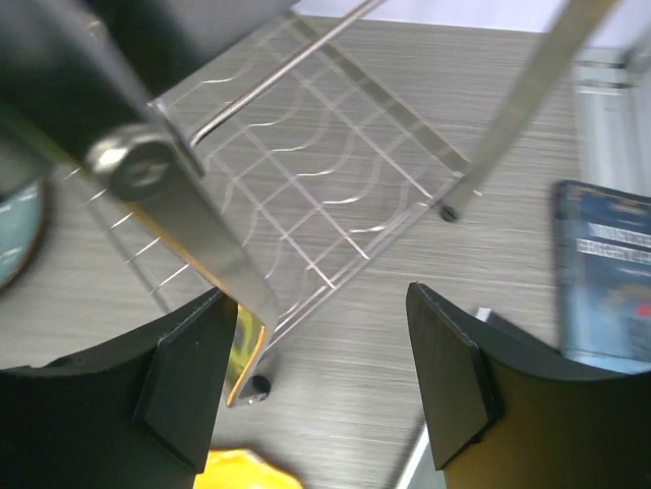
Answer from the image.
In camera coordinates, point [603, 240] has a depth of 15 in.
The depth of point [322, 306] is 15 in.
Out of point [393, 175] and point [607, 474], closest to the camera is point [607, 474].
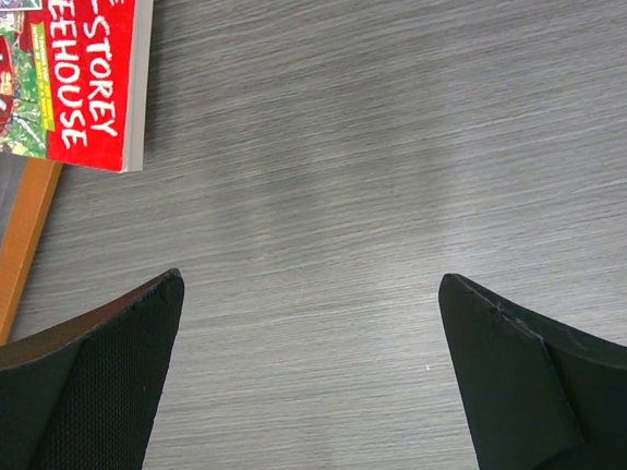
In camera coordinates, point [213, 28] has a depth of 11 in.
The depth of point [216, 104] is 11 in.
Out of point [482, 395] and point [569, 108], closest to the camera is point [482, 395].
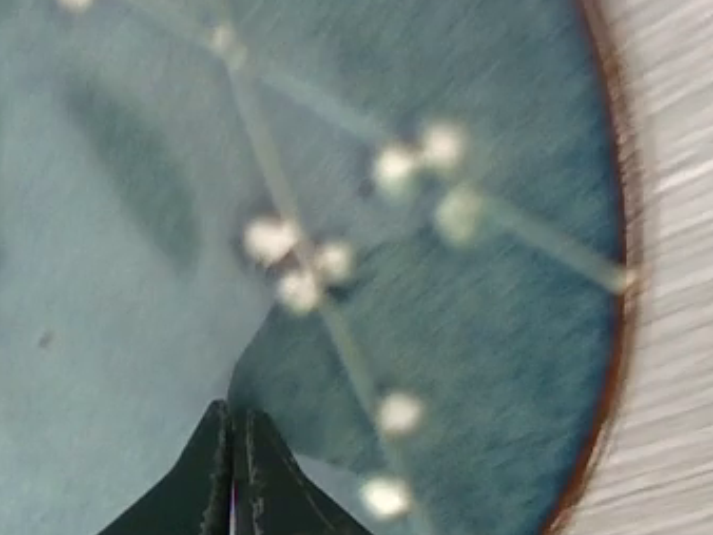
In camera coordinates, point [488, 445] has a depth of 6 in.
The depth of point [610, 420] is 6 in.
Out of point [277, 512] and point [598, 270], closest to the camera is point [277, 512].
